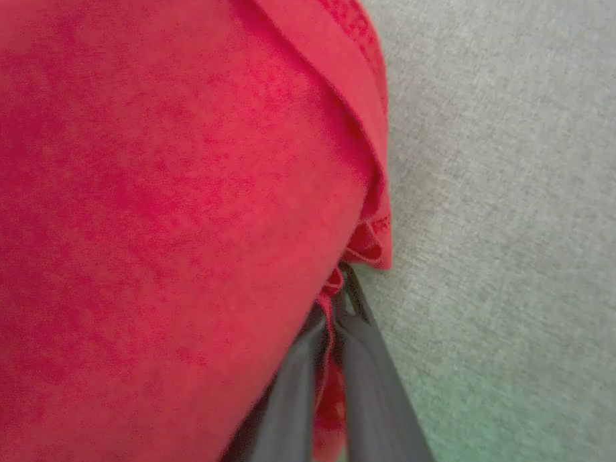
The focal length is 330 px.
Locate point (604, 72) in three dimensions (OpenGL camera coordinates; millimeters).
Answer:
(124, 67, -127)

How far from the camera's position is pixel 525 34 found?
0.131m

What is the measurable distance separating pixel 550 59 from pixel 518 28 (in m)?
0.020

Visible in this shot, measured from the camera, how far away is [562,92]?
0.390 ft

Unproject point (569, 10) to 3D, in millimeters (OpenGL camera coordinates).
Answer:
(120, 101, -139)

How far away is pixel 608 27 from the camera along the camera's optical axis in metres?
0.137

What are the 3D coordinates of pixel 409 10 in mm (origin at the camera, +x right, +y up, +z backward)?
(43, 95, -137)

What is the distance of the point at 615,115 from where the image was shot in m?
0.118

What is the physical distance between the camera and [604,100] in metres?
0.121

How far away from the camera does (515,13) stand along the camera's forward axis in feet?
0.445

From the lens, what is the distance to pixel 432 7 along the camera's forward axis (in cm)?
13.7

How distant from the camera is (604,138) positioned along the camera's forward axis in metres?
0.112

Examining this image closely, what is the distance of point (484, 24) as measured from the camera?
13.3 cm
